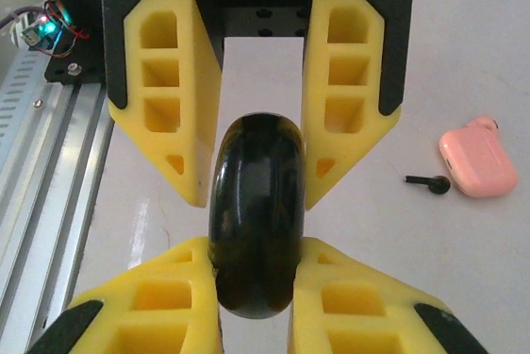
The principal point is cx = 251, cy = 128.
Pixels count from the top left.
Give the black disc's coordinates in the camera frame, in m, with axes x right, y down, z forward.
[0.001, 0.009, 0.073]
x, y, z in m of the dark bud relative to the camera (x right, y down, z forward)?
[0.138, 0.042, 0.288]
